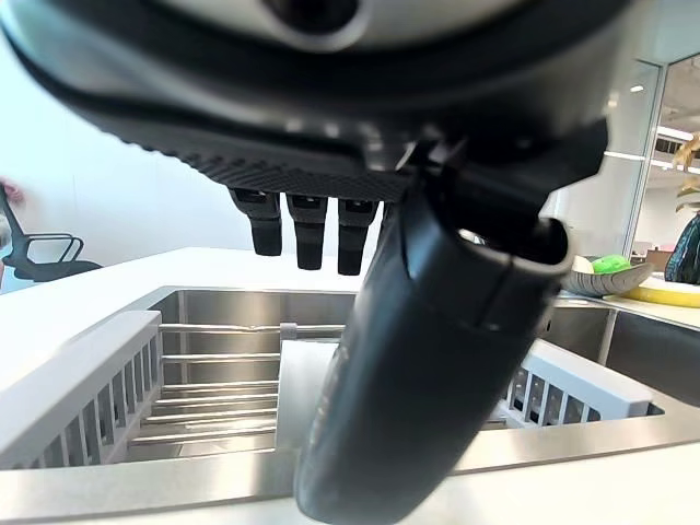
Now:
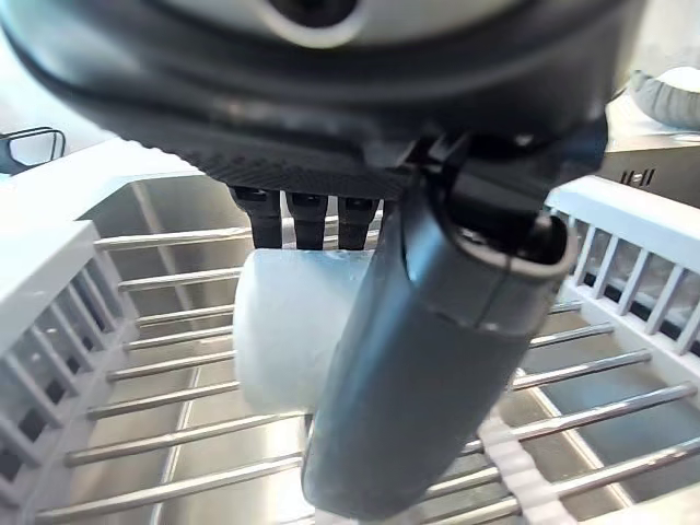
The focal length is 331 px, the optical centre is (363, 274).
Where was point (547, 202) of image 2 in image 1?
hidden
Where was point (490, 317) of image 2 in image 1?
on the gripper
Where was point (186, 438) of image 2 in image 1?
[215, 437]
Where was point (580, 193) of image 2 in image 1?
hidden
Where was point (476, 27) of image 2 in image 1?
on the gripper
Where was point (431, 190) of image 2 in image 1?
on the gripper
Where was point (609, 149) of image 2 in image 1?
hidden
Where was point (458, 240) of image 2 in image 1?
on the gripper
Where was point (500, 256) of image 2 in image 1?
on the gripper
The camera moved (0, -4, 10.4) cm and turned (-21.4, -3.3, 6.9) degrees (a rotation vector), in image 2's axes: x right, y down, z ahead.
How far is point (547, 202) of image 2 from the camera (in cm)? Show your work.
Same point in image 1: hidden, so can't triangulate
Depth by eye ≈ 26.0 cm
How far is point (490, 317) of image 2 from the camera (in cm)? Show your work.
Same point in image 1: it moves with the camera, so can't triangulate
Depth by eye ≈ 5.0 cm
